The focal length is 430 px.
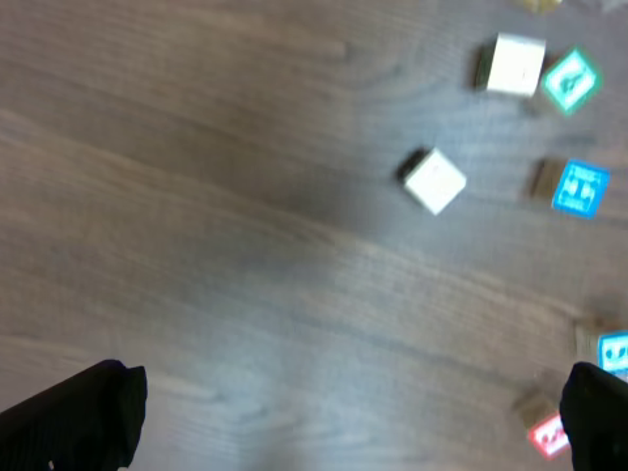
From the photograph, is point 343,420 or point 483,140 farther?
point 343,420

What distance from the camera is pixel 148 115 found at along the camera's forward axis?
304 millimetres

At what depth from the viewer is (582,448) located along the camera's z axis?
0.272ft

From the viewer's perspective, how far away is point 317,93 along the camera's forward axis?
0.964ft

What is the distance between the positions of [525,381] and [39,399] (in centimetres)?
35.0

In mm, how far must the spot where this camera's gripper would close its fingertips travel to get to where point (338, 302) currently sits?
234

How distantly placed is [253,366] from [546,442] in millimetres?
233

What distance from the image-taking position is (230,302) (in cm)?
33.3

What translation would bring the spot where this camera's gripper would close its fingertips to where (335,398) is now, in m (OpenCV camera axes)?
(0.014, 0.099, 0.252)

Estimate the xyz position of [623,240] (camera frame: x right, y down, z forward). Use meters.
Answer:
(0.231, 0.003, 0.303)

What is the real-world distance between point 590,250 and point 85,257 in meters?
0.382

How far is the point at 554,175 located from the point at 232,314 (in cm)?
25.4

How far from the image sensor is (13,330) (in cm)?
34.9

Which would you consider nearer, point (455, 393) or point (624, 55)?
point (624, 55)

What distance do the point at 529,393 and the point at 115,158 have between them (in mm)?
368

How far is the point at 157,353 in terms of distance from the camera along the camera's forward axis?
0.347m

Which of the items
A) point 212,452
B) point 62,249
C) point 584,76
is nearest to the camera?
point 584,76

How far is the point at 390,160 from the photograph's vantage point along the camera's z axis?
0.301 m

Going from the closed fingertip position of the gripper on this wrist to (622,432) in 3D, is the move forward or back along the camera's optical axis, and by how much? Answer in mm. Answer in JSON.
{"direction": "back", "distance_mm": 24}

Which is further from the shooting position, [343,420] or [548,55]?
[343,420]

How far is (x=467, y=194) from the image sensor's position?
11.93 inches

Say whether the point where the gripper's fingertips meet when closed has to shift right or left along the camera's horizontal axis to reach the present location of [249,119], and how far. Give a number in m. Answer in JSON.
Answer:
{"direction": "left", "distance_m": 0.049}

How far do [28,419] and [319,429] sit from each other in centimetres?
31.9

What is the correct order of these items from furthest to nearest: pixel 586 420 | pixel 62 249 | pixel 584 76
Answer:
pixel 62 249
pixel 584 76
pixel 586 420

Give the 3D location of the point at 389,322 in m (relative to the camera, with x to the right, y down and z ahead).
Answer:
(0.059, 0.068, 0.329)

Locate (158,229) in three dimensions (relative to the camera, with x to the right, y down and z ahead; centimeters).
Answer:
(-11.5, -0.4, 32.3)

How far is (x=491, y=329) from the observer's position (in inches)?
12.81
